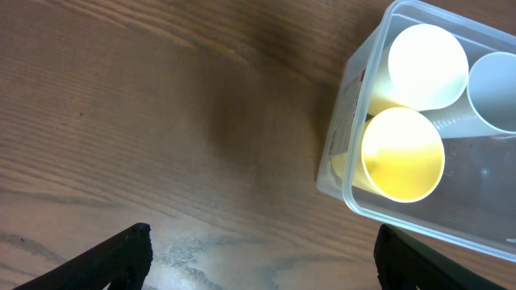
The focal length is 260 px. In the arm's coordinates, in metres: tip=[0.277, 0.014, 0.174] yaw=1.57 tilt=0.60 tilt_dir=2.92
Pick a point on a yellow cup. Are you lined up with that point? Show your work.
Yellow cup: at (400, 164)
Where the gripper would land if it went straight down: (232, 198)
Error right in the picture ≈ 0.164 m
Error up in the picture ≈ 0.036 m
Picture right, in the arm's axes = (cos(yaw), sin(yaw)) = (cos(1.57), sin(1.57)) = (0.001, 1.000)
Picture up, in the arm's axes = (-sin(yaw), cos(yaw)) = (-1.000, 0.001)
Move = error right · picture right + error up · picture up = 0.164 · (0.001, 1.000) + 0.036 · (-1.000, 0.001) = (-0.036, 0.164) m
New position = tip + move = (0.277, 0.014) + (-0.036, 0.164) = (0.241, 0.178) m
Distance to move = √((-0.036)² + 0.164²) = 0.168 m
Lined up (within 0.02 m)? 0.168 ≥ 0.02, so no
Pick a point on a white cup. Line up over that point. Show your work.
White cup: at (422, 73)
Where the gripper would land if it went straight down: (232, 198)
Error right in the picture ≈ 0.156 m
Error up in the picture ≈ 0.113 m
Picture right, in the arm's axes = (cos(yaw), sin(yaw)) = (cos(1.57), sin(1.57)) = (0.001, 1.000)
Picture up, in the arm's axes = (-sin(yaw), cos(yaw)) = (-1.000, 0.001)
Move = error right · picture right + error up · picture up = 0.156 · (0.001, 1.000) + 0.113 · (-1.000, 0.001) = (-0.113, 0.156) m
New position = tip + move = (0.277, 0.014) + (-0.113, 0.156) = (0.164, 0.170) m
Distance to move = √((-0.113)² + 0.156²) = 0.193 m
Already lined up (within 0.02 m)? 0.193 ≥ 0.02, so no
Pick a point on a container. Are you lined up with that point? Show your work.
Container: at (464, 214)
Where the gripper would land if it went straight down: (232, 198)
Error right in the picture ≈ 0.277 m
Error up in the picture ≈ -0.020 m
Picture right, in the arm's axes = (cos(yaw), sin(yaw)) = (cos(1.57), sin(1.57)) = (0.001, 1.000)
Picture up, in the arm's axes = (-sin(yaw), cos(yaw)) = (-1.000, 0.001)
Move = error right · picture right + error up · picture up = 0.277 · (0.001, 1.000) + (-0.020) · (-1.000, 0.001) = (0.020, 0.277) m
New position = tip + move = (0.277, 0.014) + (0.020, 0.277) = (0.297, 0.291) m
Distance to move = √(0.020² + 0.277²) = 0.278 m
Lined up (within 0.02 m)? 0.278 ≥ 0.02, so no
